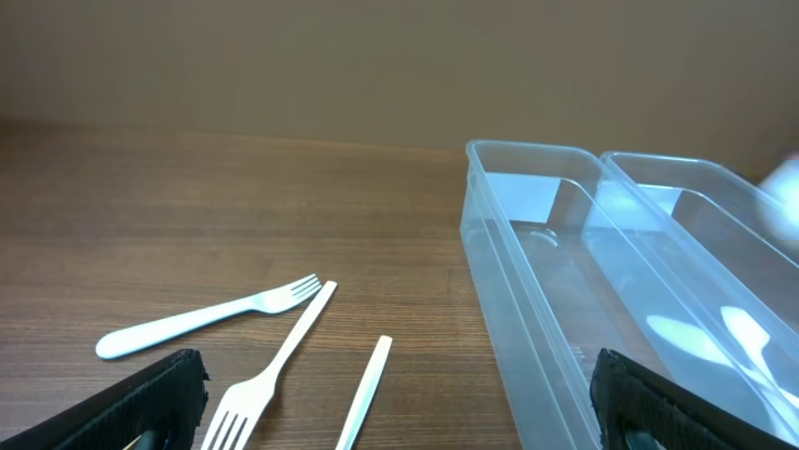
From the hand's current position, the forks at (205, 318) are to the left.
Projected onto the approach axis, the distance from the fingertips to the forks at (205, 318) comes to 17 cm.
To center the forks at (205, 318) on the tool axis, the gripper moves 15 cm left and 12 cm down.
